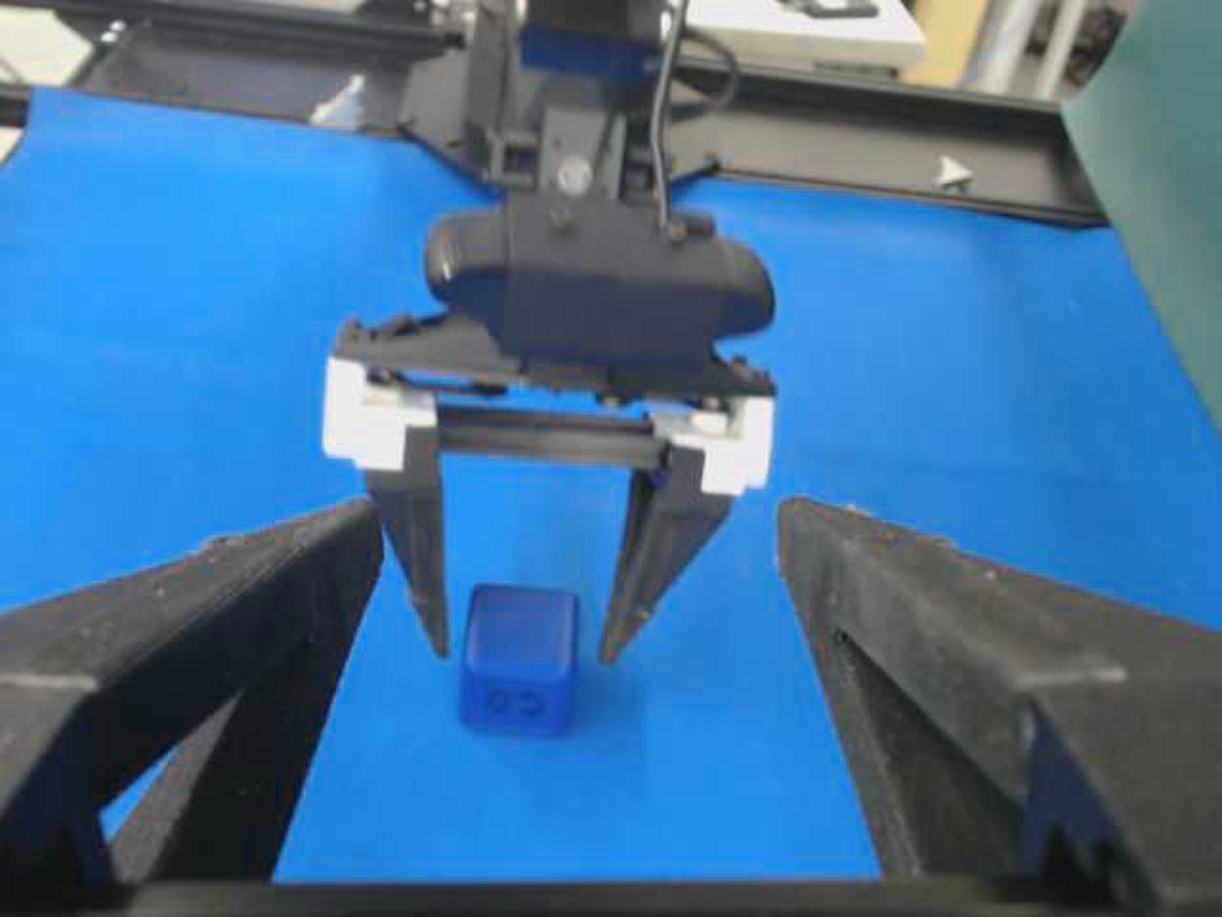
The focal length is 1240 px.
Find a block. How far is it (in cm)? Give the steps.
Pixel: (518, 656)
Opposite edges: (513, 733), (526, 586)
Size in the image = √((526 − 513)² + (733 − 586)²) = 148 px
Actual size ≈ 5.3 cm
Depth = focal length × actual size / size in the image = 1240 × 5.3 / 148 = 44.4 cm
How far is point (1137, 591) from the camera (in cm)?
56.1
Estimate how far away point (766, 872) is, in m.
0.43
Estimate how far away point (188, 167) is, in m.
0.71
